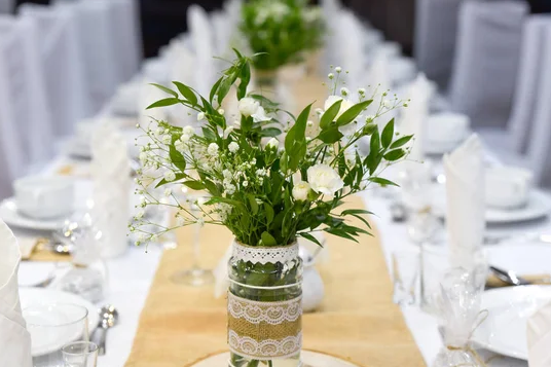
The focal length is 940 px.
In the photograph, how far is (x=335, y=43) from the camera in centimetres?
585

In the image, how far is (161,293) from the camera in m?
1.79

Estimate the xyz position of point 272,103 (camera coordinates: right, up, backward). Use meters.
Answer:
(0.00, 0.11, -1.33)

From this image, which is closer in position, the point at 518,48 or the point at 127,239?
the point at 127,239

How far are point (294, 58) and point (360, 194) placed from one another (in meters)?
1.63

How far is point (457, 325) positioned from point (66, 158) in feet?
6.09

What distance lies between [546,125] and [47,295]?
2.72 m

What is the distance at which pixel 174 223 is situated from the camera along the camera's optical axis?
92.7 inches

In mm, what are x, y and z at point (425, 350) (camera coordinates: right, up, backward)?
(244, -271, -1532)

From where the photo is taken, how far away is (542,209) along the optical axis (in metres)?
2.32

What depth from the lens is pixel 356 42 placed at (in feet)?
14.5

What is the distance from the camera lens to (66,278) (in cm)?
179

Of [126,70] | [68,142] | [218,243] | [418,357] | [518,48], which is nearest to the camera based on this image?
[418,357]

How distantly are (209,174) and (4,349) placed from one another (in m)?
0.34

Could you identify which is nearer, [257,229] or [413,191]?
[257,229]

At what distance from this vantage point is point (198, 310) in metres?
1.68

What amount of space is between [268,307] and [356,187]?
0.20 meters

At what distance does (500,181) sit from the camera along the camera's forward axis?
2347mm

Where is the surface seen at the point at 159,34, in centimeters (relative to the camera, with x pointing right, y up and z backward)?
(-126, 163, -1023)

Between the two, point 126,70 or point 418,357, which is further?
point 126,70

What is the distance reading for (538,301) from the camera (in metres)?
1.67

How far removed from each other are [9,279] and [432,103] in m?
3.13

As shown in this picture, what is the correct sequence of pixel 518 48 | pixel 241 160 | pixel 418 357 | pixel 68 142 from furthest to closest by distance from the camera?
1. pixel 518 48
2. pixel 68 142
3. pixel 418 357
4. pixel 241 160
